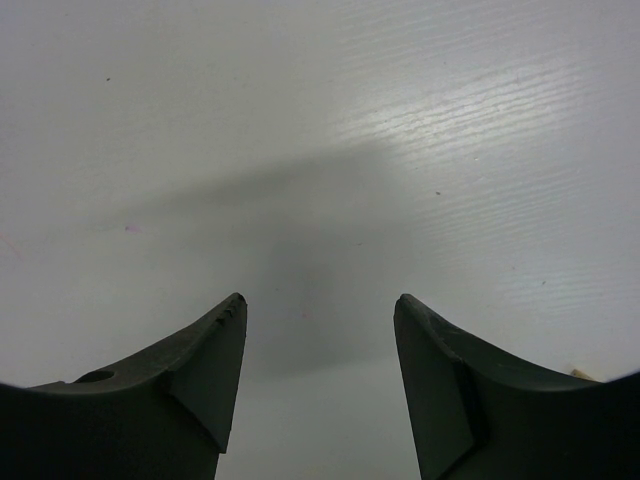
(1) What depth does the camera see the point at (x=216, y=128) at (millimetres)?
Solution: Maybe 240 mm.
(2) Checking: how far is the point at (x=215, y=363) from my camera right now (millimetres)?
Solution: Approximately 106 mm.
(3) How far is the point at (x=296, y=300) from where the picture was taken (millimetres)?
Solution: Estimated at 258 mm.
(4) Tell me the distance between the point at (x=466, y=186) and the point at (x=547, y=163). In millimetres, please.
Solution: I'd say 47 mm.
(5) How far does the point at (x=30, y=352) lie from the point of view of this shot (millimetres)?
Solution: It's roughly 289 mm from the lens.
